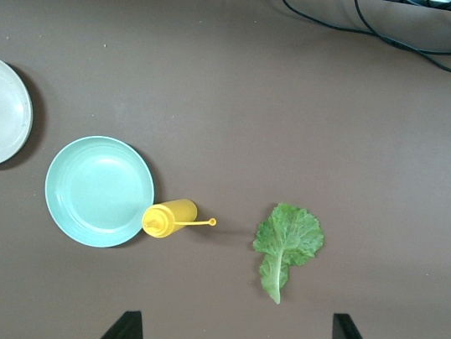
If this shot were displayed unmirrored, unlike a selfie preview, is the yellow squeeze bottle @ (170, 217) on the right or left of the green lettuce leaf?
left
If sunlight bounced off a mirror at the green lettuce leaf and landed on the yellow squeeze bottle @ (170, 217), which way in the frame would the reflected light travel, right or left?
left
